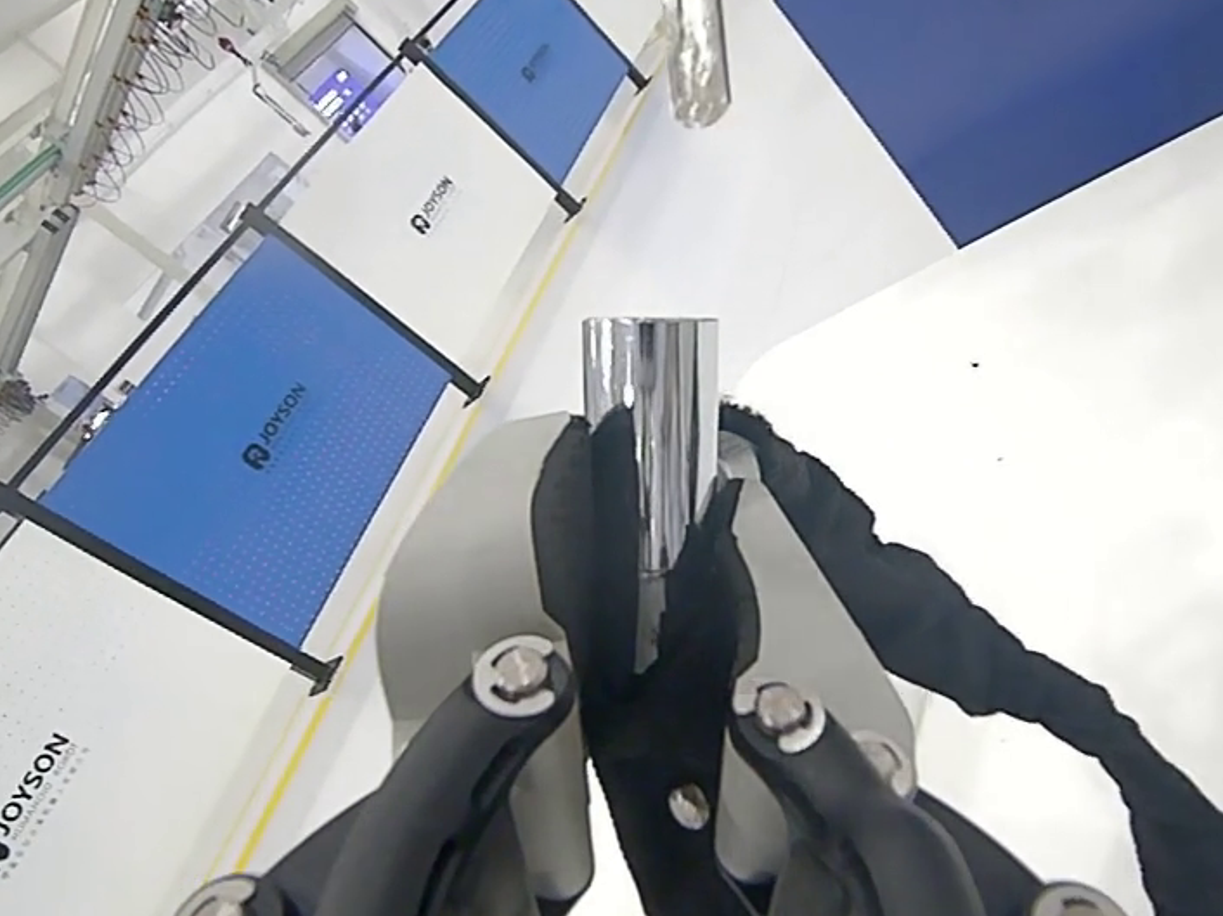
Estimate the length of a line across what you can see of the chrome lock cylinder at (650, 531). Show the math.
True size ≈ 4.8 cm
Edges: (650, 317), (650, 658)
Size in pixels = 658 − 317 = 341 px
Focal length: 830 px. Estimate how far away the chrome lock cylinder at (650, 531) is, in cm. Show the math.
Depth = focal length × true size ÷ size in pixels = 830 × 4.8 ÷ 341 = 11.7 cm
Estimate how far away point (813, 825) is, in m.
0.078
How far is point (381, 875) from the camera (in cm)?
6.7
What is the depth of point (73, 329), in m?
4.887
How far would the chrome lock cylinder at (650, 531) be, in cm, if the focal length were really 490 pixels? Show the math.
Depth = focal length × true size ÷ size in pixels = 490 × 4.8 ÷ 341 = 6.9 cm
